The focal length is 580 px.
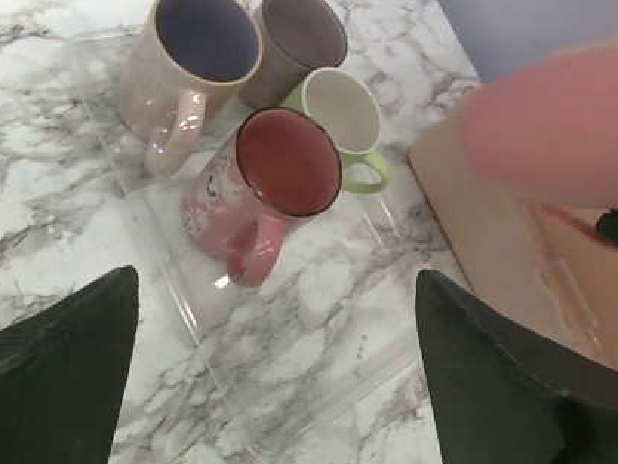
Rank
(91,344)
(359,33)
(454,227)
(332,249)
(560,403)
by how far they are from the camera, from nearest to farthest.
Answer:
(560,403), (91,344), (332,249), (454,227), (359,33)

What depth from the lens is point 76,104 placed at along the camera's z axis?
18.50 inches

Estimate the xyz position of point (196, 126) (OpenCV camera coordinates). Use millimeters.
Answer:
(-79, -74, 407)

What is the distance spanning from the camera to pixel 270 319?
1.655ft

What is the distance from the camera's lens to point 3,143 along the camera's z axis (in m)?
0.430

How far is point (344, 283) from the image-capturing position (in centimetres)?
55.7

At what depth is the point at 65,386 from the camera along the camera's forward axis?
0.342 ft

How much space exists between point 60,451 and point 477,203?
530 mm

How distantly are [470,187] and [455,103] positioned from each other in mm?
196

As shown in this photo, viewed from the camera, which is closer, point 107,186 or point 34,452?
point 34,452

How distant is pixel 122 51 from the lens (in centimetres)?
50.7

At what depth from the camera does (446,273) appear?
2.079 feet

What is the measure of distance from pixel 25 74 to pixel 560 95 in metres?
0.395

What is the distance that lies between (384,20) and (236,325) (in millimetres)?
440

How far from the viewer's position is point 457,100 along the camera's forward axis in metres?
0.740

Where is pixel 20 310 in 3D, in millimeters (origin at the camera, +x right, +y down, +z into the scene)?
(-201, 55, 403)

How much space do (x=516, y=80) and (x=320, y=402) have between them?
12.56 inches

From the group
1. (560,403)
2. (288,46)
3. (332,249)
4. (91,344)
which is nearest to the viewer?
(560,403)

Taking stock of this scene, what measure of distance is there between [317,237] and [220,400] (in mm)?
178

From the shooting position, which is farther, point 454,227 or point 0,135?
point 454,227

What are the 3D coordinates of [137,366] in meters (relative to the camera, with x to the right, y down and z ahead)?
(-0.128, 0.100, 0.433)

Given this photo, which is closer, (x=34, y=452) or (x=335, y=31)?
(x=34, y=452)

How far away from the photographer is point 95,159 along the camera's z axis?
464mm
